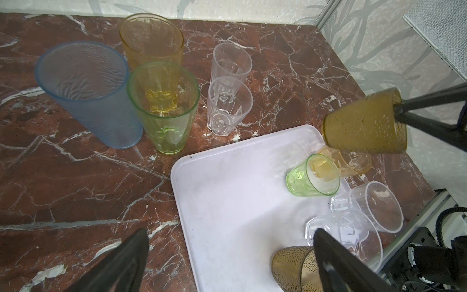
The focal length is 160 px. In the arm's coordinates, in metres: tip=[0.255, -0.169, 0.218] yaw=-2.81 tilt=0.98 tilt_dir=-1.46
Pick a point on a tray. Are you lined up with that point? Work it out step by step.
Tray: pixel (244, 218)
Going straight down, the gripper lands at: (194, 236)
Offset right in the picture ≈ 0.088 m
Offset up in the picture ≈ 0.027 m
Picture right, in the arm's axes = (cos(yaw), sin(yaw)) = (cos(-2.81), sin(-2.81)) = (-0.946, -0.326)
Picture up, in the arm's axes = (-sin(yaw), cos(yaw)) = (0.326, -0.946)
Move = offset right * picture right + offset up * picture up = 0.088 * (-0.946, -0.326) + 0.027 * (0.326, -0.946) = (-0.074, -0.054) m
New position = tip + move = (0.255, -0.169) + (-0.074, -0.054) = (0.181, -0.223) m
Length of the move = sqrt((-0.074)^2 + (-0.054)^2) = 0.092 m
Lined up (within 0.02 m)? 0.092 >= 0.02, so no
